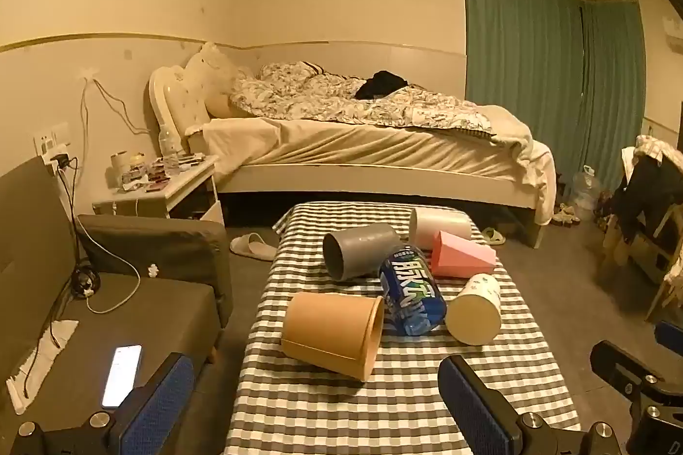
If the robot grabbed the lit phone when it meant to grab the pink square cup @ [462, 255], did it err to the right or left?

left

In which direction, rightward or leftward from the camera, would a sideways sweep of the pink square cup @ [462, 255] bring it into contact with the lit phone?

leftward

Which side should I shove the white patterned cup @ [474, 309] from, left or right, so it slides out of the frame across the closer side edge?

left

If this image were a map with north pointing up, which of the lit phone or the pink square cup @ [462, 255] would lie further north?

the pink square cup

To touch the whitish cup @ [440, 226], would the camera have to travel farther than the tan cup @ [333, 333] is from it?

yes

If your eyes travel up the frame, which of the whitish cup @ [440, 226] or the white patterned cup @ [474, 309] is the final one they meet?

the whitish cup

